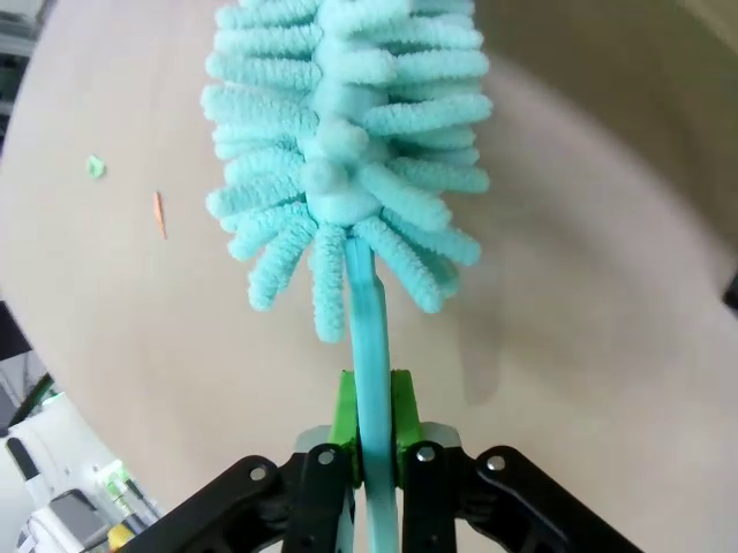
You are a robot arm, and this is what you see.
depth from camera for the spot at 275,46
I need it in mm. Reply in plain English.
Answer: In this image, the depth of the spot at 275,46 is roughly 89 millimetres.
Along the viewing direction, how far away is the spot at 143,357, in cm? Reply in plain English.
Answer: The spot at 143,357 sits 28.8 centimetres from the camera.
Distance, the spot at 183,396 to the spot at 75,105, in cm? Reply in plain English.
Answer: The real-world distance between the spot at 183,396 and the spot at 75,105 is approximately 26.4 centimetres.
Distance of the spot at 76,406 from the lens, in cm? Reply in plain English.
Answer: The spot at 76,406 lies at roughly 34.4 centimetres from the camera.
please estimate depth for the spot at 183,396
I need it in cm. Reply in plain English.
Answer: Looking through the camera, the spot at 183,396 is about 28.0 centimetres away.
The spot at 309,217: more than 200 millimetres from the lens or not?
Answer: nope
